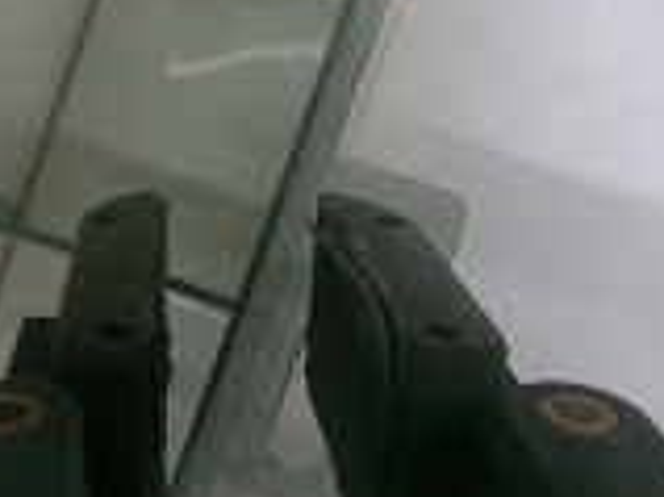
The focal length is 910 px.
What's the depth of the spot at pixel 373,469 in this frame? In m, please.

About 0.079 metres from the camera.

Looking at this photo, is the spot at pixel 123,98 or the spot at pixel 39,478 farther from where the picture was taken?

The spot at pixel 123,98.

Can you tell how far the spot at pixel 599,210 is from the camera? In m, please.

The depth is 0.144 metres.

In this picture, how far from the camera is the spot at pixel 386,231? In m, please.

0.092 metres from the camera.

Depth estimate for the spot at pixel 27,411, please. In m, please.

0.069 metres from the camera.

